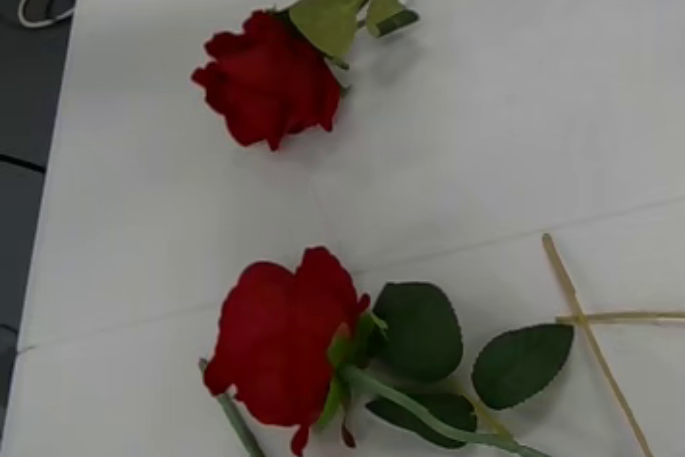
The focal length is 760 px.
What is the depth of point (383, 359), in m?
0.36
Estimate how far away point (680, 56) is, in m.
0.42
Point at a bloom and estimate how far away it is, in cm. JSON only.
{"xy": [274, 338], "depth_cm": 33.8}
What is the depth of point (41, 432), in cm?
42.4
